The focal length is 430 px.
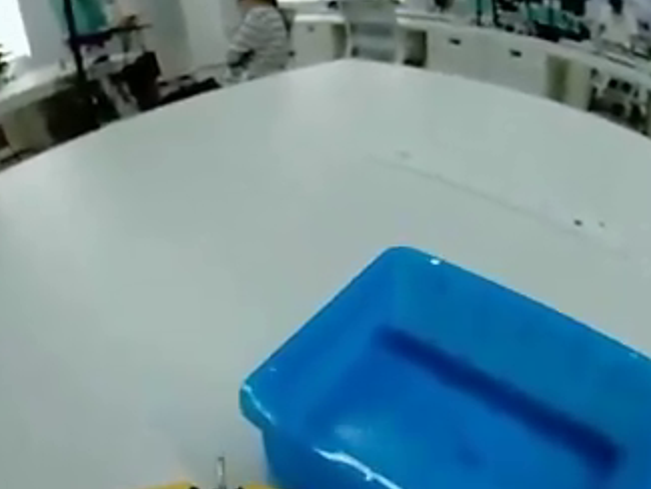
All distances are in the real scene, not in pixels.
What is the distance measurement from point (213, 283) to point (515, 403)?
0.656 ft

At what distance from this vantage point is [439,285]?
0.673 feet

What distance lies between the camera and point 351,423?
185 mm

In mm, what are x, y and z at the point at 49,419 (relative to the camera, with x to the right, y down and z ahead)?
(-140, 92, 172)

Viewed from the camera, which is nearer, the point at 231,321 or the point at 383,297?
the point at 383,297

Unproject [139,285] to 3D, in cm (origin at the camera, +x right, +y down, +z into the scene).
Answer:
(-12.7, 2.8, 27.0)

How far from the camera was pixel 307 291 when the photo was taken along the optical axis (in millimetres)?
267

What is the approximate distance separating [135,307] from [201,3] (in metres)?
4.21

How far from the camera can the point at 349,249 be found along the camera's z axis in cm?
30.6

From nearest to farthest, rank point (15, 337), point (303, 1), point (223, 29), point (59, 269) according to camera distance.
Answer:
point (15, 337), point (59, 269), point (223, 29), point (303, 1)

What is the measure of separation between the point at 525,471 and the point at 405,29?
2904mm

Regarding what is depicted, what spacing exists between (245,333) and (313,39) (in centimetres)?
312.3

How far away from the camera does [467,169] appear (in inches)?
17.16

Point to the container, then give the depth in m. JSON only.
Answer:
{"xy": [467, 431], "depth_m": 0.181}

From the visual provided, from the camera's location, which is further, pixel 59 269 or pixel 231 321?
pixel 59 269

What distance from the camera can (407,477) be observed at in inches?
6.37

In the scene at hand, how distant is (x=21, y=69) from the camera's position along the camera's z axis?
10.277ft

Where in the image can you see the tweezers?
(221, 477)

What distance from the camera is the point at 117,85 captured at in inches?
76.11
